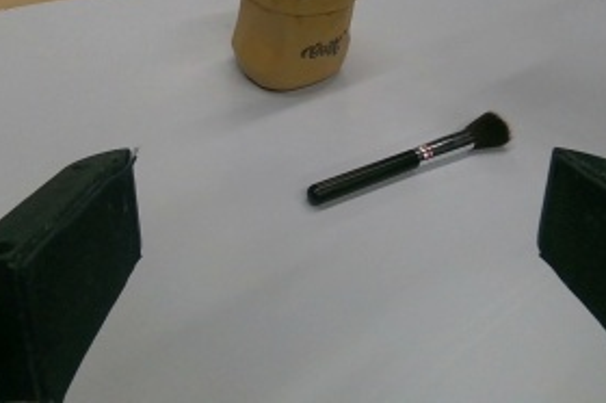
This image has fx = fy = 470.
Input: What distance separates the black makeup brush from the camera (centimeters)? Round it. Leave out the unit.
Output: 30
